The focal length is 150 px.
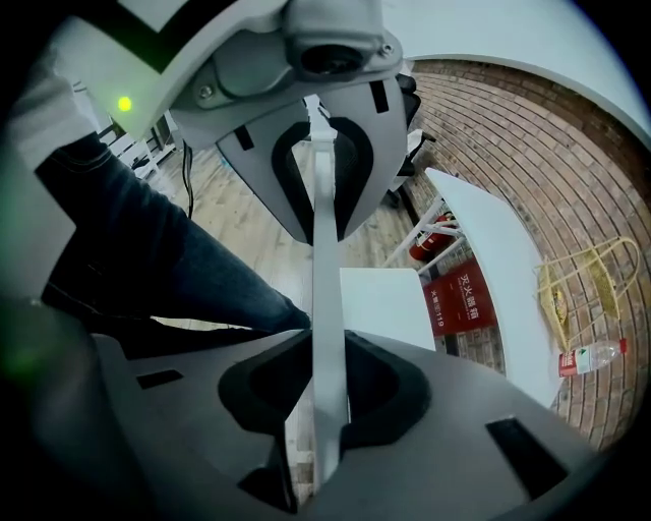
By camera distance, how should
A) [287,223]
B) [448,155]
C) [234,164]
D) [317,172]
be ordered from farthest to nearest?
[448,155] > [317,172] > [287,223] > [234,164]

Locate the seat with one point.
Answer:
(387, 304)

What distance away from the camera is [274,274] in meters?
0.942

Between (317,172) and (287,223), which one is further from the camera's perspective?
(317,172)

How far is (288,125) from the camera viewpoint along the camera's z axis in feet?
0.197

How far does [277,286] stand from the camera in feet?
2.979

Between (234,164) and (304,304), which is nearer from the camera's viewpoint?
(234,164)

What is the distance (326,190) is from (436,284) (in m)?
0.951

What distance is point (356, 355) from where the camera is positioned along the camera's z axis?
7.7cm

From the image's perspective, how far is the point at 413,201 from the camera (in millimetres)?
1349

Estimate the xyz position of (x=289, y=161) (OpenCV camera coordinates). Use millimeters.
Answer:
(-26, -64, 90)

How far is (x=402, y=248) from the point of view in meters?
0.749

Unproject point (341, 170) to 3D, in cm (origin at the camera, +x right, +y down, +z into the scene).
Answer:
(1.0, -6.9, 11.1)

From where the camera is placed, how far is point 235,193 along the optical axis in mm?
1261

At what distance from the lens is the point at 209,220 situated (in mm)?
1082

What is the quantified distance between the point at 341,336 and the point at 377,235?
1.225 meters

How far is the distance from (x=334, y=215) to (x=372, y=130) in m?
0.065

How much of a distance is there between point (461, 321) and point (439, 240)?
552 mm
